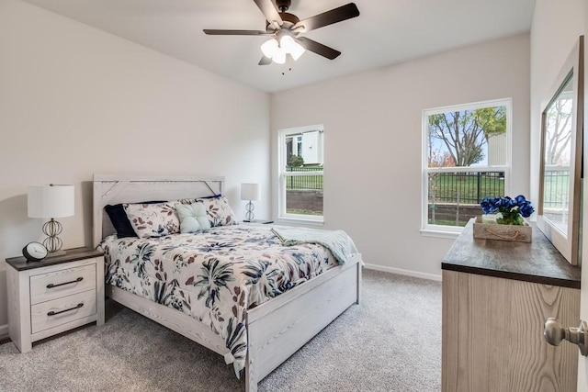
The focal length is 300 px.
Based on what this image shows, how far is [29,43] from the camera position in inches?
99.3

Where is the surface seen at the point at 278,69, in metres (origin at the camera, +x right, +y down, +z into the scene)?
(-0.20, -1.69, 3.94)

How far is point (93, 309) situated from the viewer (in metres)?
2.53

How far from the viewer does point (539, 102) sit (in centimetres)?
220

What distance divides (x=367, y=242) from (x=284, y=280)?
240 cm

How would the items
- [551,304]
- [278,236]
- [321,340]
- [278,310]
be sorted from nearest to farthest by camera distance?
1. [551,304]
2. [278,310]
3. [321,340]
4. [278,236]

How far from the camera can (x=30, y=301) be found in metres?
2.19

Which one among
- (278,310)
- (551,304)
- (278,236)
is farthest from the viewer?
(278,236)

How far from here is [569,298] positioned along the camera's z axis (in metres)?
0.94

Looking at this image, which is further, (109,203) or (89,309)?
(109,203)

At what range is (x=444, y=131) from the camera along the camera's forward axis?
3.62 metres

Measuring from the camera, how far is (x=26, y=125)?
8.23ft

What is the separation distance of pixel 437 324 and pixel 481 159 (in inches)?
77.9

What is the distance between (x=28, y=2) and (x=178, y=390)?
3280 mm

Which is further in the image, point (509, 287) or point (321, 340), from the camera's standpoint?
point (321, 340)

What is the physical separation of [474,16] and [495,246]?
2389mm

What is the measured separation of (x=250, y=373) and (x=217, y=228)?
6.31ft

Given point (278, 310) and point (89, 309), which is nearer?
point (278, 310)

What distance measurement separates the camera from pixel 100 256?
2.58 m

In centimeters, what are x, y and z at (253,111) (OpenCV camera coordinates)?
(-65, -135, 471)

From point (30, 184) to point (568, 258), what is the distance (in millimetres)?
3609

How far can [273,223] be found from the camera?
462 cm

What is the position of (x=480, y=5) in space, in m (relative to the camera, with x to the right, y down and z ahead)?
(1.61, -1.65, 2.55)
